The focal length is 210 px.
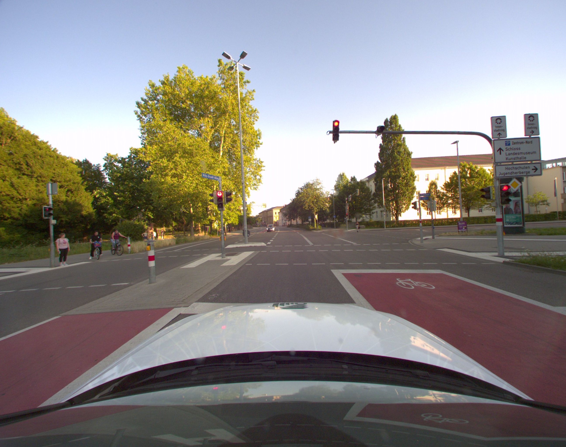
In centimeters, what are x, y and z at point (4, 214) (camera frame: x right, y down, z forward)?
(-3083, -81, 2314)

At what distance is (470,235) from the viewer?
17889mm

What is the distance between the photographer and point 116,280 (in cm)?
691

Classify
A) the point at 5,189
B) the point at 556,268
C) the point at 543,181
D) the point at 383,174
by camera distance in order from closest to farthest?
the point at 556,268
the point at 5,189
the point at 383,174
the point at 543,181

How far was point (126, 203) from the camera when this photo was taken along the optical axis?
134 feet

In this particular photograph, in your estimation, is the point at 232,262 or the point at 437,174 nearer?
the point at 232,262

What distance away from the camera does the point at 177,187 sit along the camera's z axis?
2418cm

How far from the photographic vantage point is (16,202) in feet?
82.0

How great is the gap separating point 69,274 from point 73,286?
9.83 feet

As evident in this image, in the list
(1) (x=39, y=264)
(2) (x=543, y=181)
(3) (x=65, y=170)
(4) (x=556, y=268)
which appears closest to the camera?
(4) (x=556, y=268)

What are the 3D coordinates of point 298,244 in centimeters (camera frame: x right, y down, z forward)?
(84, 165, 1582)

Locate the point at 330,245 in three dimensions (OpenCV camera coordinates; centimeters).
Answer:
(303, 158, 1473)

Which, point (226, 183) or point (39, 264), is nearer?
point (39, 264)

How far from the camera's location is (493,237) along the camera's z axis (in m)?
15.8

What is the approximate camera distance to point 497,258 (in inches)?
338

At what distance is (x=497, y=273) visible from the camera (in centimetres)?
616

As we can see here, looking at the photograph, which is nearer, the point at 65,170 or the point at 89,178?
the point at 65,170

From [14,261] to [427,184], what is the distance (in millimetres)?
64821

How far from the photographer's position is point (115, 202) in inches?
1644

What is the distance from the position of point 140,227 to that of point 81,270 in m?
25.2

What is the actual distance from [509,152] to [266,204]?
3568 cm

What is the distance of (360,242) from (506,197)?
12.3 m

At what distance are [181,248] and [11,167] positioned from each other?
109 feet
